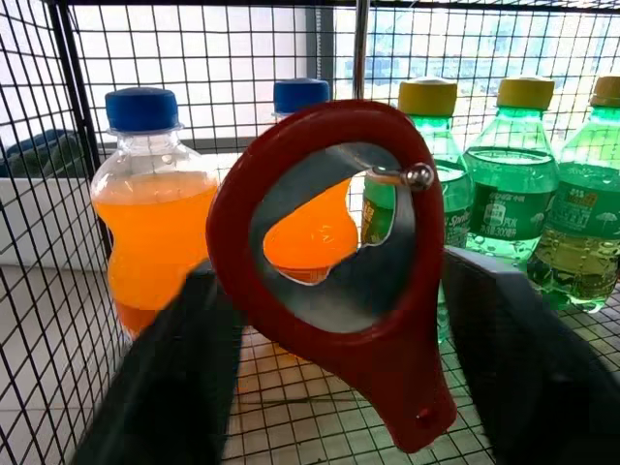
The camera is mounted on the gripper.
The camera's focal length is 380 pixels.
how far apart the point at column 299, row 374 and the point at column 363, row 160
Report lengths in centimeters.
Approx. 17.5 centimeters.

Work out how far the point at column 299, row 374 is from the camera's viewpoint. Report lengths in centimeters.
Approx. 22.2 centimeters.

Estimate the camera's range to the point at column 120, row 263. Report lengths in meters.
Approx. 0.165 meters.

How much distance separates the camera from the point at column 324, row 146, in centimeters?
Approx. 6.9 centimeters.

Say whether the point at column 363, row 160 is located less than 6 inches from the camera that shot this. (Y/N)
Y.

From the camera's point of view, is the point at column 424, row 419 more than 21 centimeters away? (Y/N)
N.

